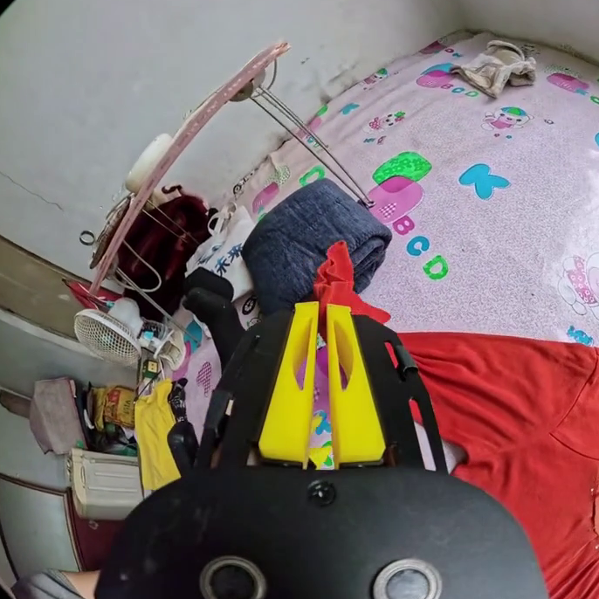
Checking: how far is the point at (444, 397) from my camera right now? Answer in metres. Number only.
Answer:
0.360
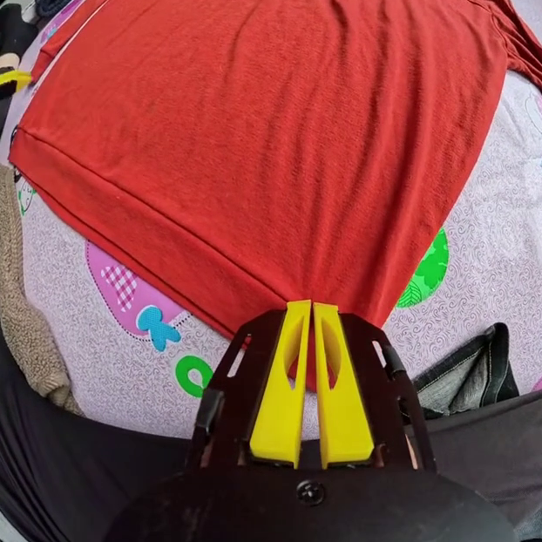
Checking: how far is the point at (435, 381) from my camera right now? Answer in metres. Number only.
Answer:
0.221
